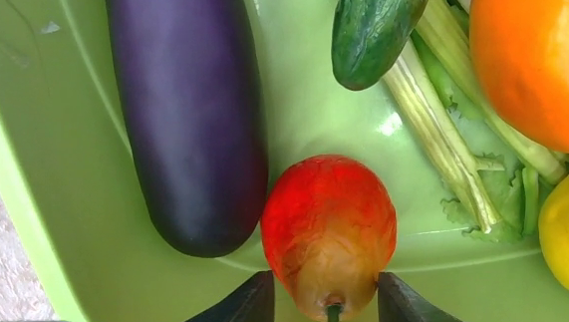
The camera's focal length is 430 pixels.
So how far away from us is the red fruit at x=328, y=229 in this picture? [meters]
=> approximately 0.148 m
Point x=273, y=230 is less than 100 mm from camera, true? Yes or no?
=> no
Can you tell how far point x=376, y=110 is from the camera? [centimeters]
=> approximately 19.0 cm
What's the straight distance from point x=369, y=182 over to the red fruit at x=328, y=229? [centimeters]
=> approximately 3.1 cm
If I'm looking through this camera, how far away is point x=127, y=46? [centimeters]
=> approximately 14.6 cm
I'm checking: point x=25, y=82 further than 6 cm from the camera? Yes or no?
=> yes
